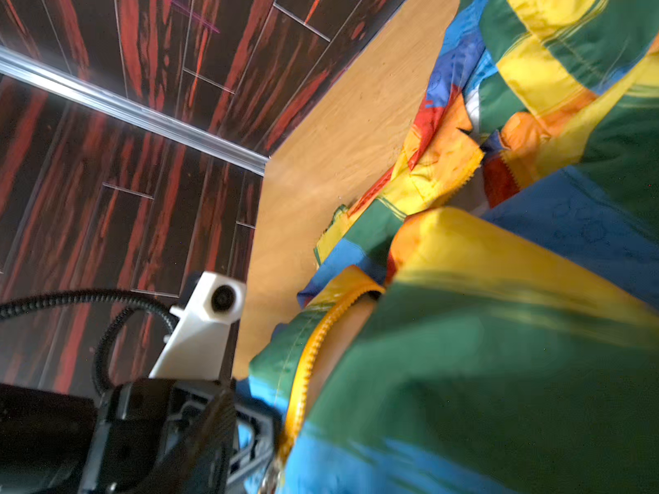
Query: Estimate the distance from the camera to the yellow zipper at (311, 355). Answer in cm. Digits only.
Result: 13.5
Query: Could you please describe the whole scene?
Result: A multicoloured fabric item in green, blue, yellow, orange and red lies crumpled on a light wooden surface. A black and white gripper with a black corrugated cable reaches in from the lower left. Beyond the surface there are dark panels with reddish streaks and a metallic strip running across them.
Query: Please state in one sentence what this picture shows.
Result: The picture shows a black and white gripper at the edge of a colourful fabric item with a yellow zipper, which lies on a light wooden surface.
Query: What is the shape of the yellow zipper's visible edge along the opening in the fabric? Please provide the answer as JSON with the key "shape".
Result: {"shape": "curved"}
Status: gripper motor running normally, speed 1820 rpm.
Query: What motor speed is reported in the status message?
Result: The reported motor speed is 1820 rpm.
